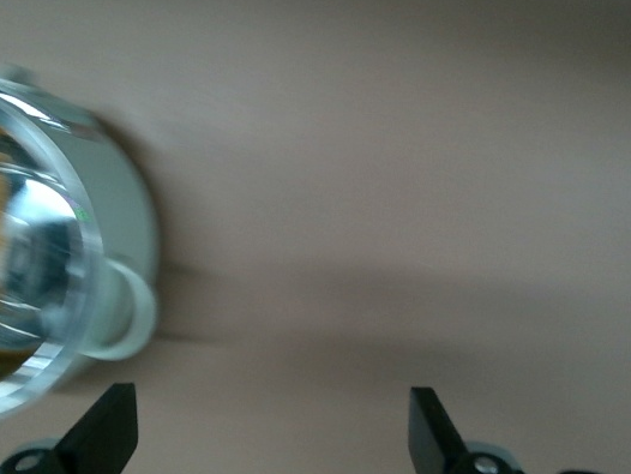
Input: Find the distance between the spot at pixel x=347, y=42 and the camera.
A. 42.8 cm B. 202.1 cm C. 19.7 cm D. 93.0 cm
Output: A
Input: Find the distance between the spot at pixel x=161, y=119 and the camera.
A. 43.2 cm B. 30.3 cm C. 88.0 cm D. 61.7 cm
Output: A
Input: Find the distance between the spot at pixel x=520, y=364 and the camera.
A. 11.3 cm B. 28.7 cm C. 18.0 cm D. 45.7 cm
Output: D
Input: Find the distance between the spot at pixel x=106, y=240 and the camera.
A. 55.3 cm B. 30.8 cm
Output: B
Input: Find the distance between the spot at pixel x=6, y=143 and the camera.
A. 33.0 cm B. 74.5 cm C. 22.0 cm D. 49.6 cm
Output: A
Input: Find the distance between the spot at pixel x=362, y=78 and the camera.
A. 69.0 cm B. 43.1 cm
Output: B
